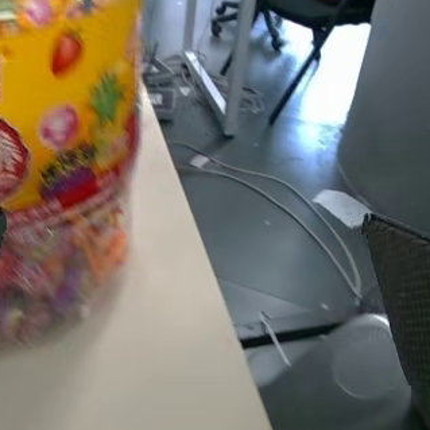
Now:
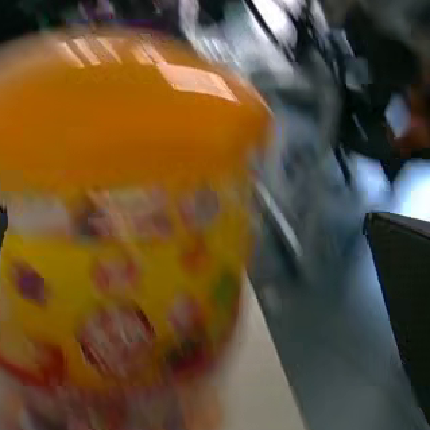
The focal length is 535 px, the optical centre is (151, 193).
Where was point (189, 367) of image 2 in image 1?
[77, 190]
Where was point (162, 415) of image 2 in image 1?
[55, 247]
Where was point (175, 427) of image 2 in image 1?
[73, 259]
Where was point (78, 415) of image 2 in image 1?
out of view
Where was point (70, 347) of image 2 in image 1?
out of view
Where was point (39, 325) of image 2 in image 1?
out of view
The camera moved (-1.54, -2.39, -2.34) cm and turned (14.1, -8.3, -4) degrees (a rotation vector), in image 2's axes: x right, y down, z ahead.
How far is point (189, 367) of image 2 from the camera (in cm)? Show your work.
Match in image 1: (77, 190)
Lens distortion: small
Without the rotation = (77, 190) rotated by (-14.1, 8.3, 4) degrees = (150, 321)
Disparity in y = 321 - 367 = -46 px
Pixels from centre = 321 - 193 = 128 px
Depth = (focal length * move down - pixels from centre * move ahead) / disparity = (535 * (-2.39) - 128 * (-2.34)) / (-46) = (-1278.65 - (-299.52)) / (-46) = -979.13 / (-46) = 21.3 cm
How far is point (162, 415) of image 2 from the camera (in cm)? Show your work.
Match in image 1: (55, 247)
Lens distortion: small
Without the rotation = (55, 247) rotated by (-14.1, 8.3, 4) degrees = (122, 380)
Disparity in x = 122 - 162 = -40 px
Pixels from centre = 122 - 151 = -29 px
Depth = (focal length * move right - pixels from centre * move ahead) / disparity = (535 * (-1.54) - (-29) * (-2.34)) / (-40) = (-823.9 - 67.86) / (-40) = -891.76 / (-40) = 22.3 cm
